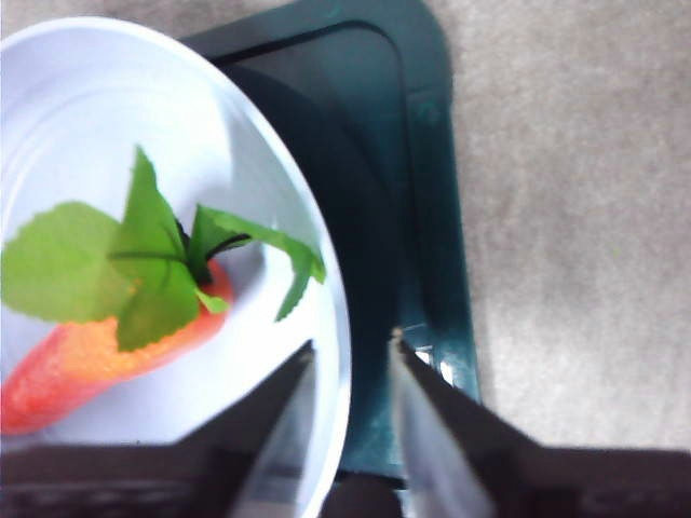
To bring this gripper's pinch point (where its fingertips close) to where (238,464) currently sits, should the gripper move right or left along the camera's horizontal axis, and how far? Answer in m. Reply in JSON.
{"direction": "left", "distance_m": 0.017}

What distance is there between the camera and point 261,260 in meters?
0.159

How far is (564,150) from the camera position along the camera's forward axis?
0.129m

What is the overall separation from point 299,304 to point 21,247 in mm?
79

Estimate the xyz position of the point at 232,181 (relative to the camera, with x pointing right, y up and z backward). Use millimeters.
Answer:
(-40, 25, -159)

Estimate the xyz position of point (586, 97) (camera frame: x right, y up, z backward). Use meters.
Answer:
(0.059, 0.041, -0.125)

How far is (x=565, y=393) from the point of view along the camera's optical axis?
0.137m

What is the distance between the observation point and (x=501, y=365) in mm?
142

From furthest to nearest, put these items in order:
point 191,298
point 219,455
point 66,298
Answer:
point 191,298 > point 66,298 > point 219,455

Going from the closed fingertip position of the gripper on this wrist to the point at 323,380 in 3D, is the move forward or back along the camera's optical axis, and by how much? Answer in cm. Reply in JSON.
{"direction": "forward", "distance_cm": 2.2}

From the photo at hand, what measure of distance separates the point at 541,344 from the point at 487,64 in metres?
0.079

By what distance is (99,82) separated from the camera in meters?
0.157

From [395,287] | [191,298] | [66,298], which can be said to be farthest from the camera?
[395,287]

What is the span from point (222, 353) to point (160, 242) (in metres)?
0.070

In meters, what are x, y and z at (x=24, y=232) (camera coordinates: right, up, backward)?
(-0.061, 0.005, -0.091)

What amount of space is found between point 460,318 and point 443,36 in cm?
7.7

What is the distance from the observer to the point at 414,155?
13.8 cm

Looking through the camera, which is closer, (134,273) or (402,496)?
(134,273)

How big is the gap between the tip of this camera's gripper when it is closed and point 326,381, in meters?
0.024

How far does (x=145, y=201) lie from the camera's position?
0.352ft

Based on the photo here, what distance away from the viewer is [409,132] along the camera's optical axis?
0.451 feet

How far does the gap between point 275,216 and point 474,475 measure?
0.101 meters

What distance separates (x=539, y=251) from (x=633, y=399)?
0.153 feet

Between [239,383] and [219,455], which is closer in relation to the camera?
[219,455]

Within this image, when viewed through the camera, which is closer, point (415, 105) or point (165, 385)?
point (415, 105)

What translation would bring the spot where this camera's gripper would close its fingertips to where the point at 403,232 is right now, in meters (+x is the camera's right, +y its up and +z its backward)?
(0.013, 0.037, -0.019)

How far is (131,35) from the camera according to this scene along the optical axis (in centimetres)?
13.4
